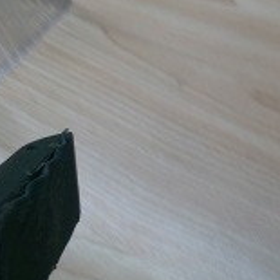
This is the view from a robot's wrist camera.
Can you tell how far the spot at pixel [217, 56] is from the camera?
~0.199 metres.
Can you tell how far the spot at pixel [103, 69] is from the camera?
~0.206 metres.
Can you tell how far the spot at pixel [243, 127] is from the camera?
~0.177 metres.
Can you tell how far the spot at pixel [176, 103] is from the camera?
~0.189 metres.
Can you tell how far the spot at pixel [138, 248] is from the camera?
~0.159 metres.
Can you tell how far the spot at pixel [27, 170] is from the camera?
~0.079 metres.
